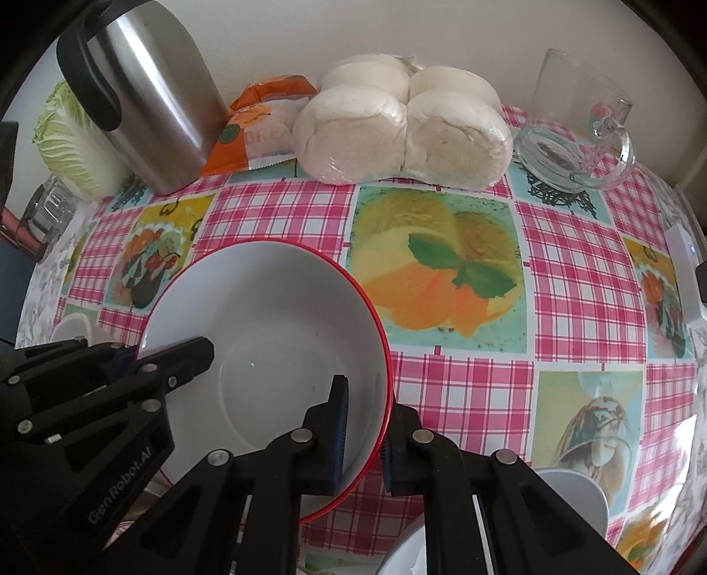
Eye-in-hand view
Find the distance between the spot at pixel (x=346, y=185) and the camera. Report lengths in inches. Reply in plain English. Close to 7.3 in.
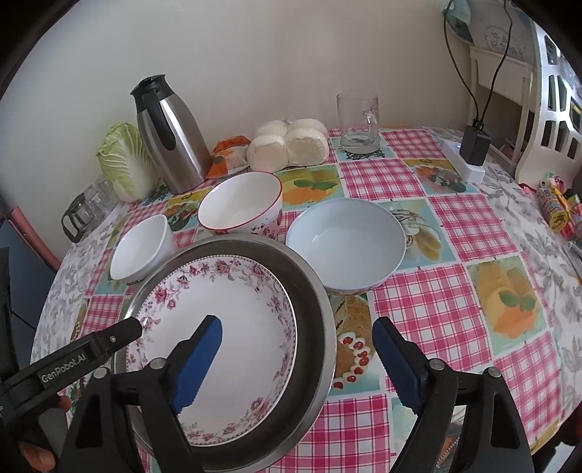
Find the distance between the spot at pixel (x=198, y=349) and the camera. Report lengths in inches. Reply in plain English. Close to 3.2 in.
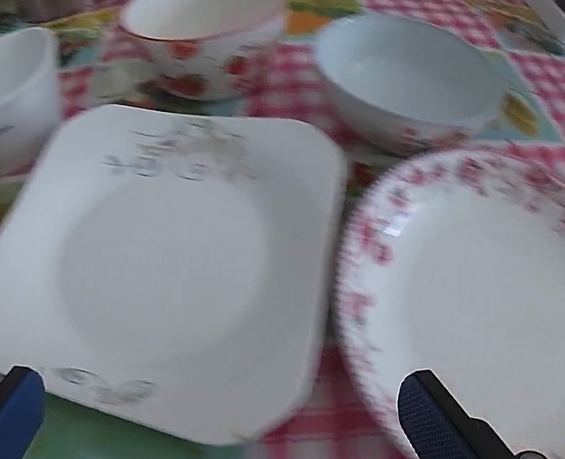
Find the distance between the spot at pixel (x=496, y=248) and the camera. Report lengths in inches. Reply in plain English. Close to 8.3 in.
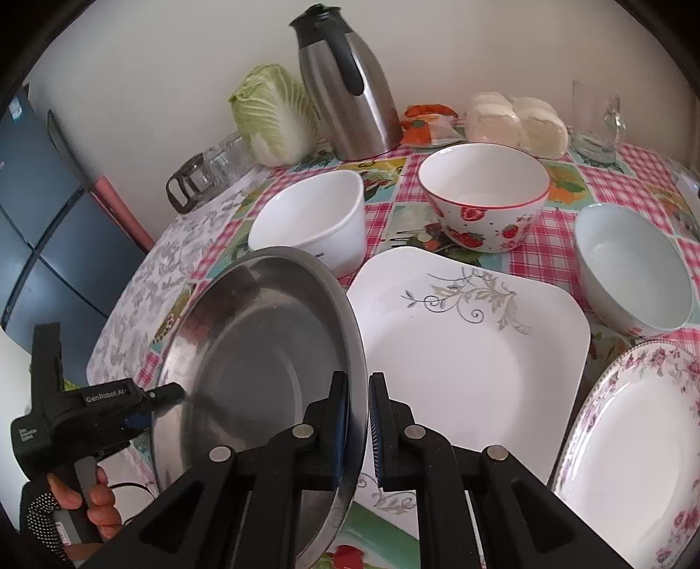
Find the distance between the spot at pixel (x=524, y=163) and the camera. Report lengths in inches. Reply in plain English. Close to 7.1 in.
